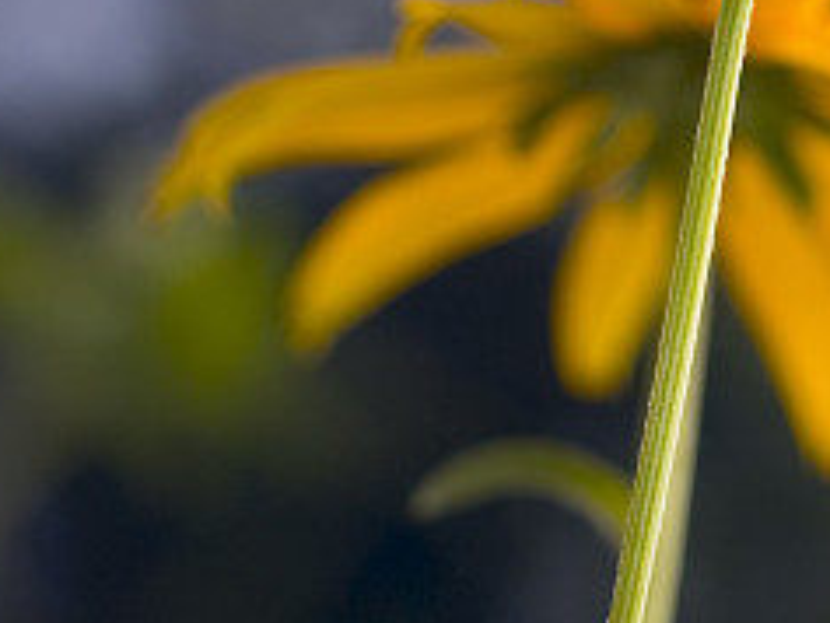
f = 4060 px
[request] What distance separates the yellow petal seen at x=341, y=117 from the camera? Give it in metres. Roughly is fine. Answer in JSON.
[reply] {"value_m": 0.28}
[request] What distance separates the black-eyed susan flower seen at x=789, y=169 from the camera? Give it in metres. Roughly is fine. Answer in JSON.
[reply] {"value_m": 0.29}
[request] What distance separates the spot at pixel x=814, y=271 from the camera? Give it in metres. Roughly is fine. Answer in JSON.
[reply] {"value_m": 0.31}
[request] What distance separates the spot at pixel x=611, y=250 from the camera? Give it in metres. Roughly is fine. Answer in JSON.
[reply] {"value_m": 0.32}
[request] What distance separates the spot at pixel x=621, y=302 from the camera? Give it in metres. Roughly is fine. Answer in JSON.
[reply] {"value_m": 0.31}
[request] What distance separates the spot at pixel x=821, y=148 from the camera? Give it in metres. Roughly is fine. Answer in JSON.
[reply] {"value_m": 0.29}
